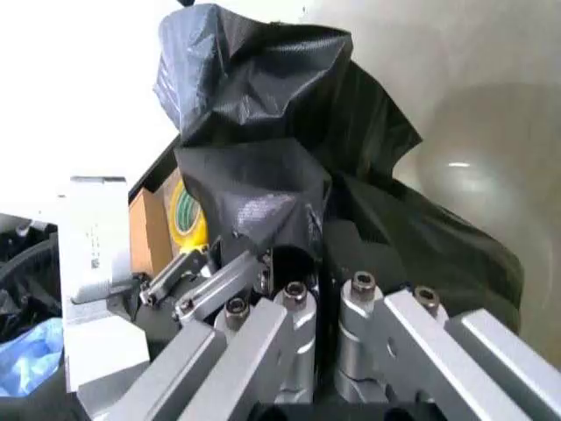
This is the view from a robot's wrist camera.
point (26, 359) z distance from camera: 59.4 centimetres
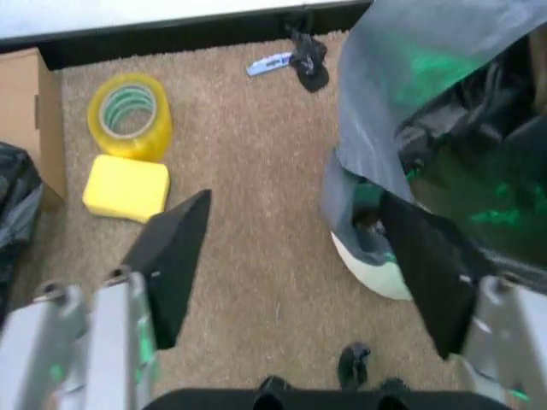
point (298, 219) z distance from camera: 44.7 centimetres
